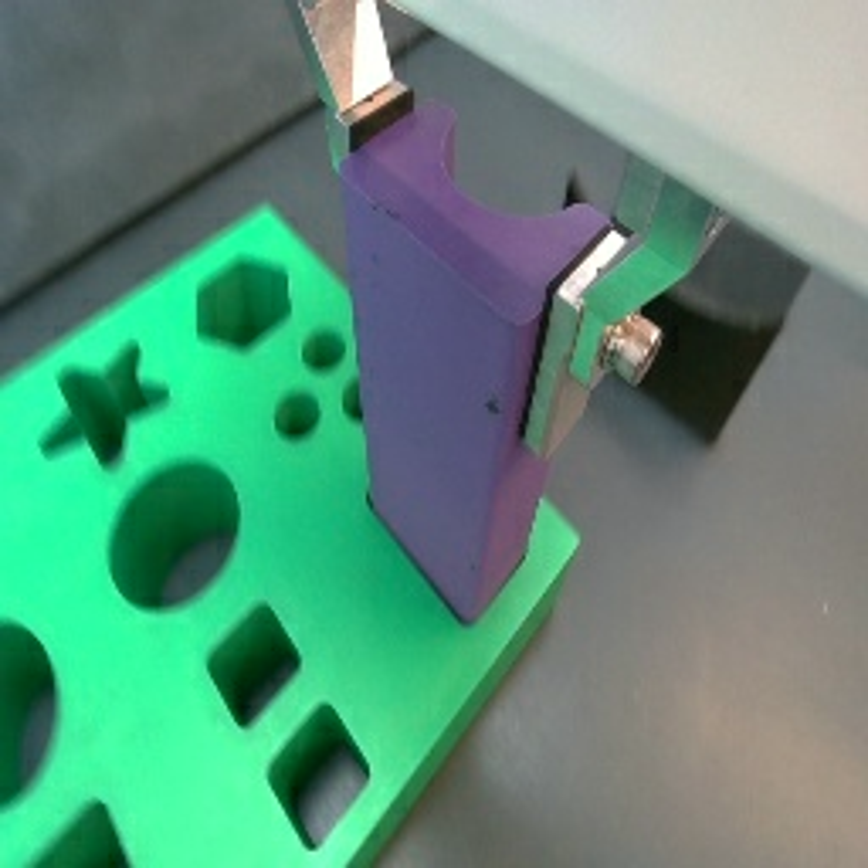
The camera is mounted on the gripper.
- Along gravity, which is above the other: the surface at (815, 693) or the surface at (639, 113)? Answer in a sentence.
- Of the surface at (815, 693) and the surface at (639, 113), the surface at (639, 113) is higher.
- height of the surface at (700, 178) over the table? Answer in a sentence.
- Measured up from the table, the surface at (700, 178) is at 211 mm.
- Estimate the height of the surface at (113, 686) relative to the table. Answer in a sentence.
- Measured up from the table, the surface at (113, 686) is at 50 mm.
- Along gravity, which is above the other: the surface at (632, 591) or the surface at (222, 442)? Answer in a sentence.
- The one that's higher is the surface at (222, 442).
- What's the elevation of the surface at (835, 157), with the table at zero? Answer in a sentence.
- Measured up from the table, the surface at (835, 157) is at 218 mm.
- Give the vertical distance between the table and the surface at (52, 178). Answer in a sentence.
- Measured up from the table, the surface at (52, 178) is at 38 mm.
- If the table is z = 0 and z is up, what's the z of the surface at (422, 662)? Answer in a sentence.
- The surface at (422, 662) is 49 mm above the table.
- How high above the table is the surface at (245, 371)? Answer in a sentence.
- The surface at (245, 371) is 49 mm above the table.
